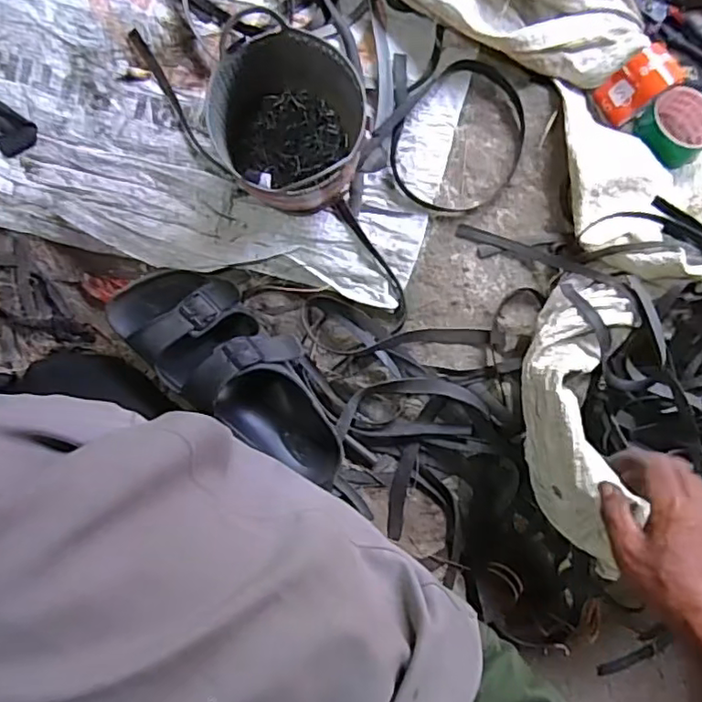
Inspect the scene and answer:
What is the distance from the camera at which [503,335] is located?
679 millimetres

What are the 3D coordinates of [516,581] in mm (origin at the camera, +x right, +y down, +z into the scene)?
(184, 256, 669)

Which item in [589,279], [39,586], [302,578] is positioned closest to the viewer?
[39,586]

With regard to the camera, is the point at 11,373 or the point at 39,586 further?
the point at 11,373

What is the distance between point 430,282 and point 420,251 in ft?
0.12

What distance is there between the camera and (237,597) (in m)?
0.28

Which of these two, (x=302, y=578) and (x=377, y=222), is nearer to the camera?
(x=302, y=578)

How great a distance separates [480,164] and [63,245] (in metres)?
0.47

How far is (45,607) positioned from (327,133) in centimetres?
55.4

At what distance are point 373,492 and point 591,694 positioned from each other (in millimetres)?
358

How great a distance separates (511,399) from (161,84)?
1.710 feet

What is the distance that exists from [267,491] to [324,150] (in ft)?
1.39

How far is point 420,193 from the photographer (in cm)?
66.6

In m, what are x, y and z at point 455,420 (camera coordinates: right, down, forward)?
(0.116, 0.077, 0.671)

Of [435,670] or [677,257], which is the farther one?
[677,257]

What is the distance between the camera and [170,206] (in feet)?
2.15

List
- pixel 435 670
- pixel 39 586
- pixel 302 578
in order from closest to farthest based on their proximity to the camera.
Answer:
pixel 39 586 < pixel 302 578 < pixel 435 670

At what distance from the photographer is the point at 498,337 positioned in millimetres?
680

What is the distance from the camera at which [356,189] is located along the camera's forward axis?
66.4cm

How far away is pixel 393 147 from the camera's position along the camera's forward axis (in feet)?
2.19

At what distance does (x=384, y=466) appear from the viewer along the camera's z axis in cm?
66.5

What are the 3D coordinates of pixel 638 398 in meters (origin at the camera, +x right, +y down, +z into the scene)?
(0.294, 0.049, 0.618)

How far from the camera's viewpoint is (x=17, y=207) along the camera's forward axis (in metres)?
0.66
